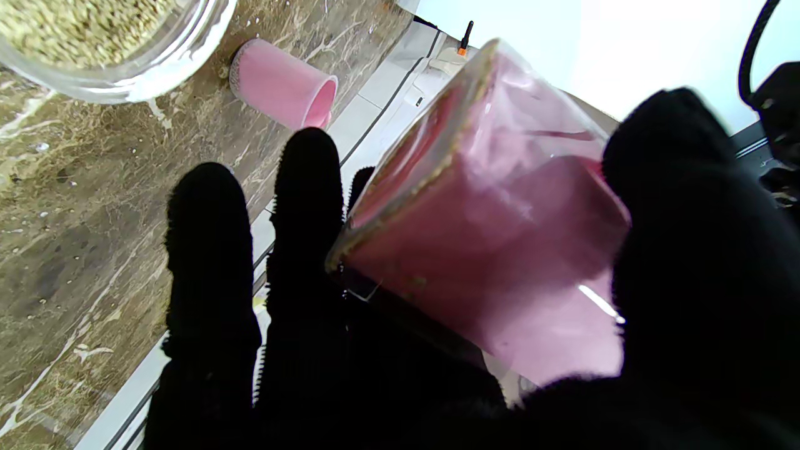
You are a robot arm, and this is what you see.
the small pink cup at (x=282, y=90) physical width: 5.6 centimeters.
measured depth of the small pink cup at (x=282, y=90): 28.4 centimeters.
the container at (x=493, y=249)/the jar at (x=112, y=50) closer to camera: The container.
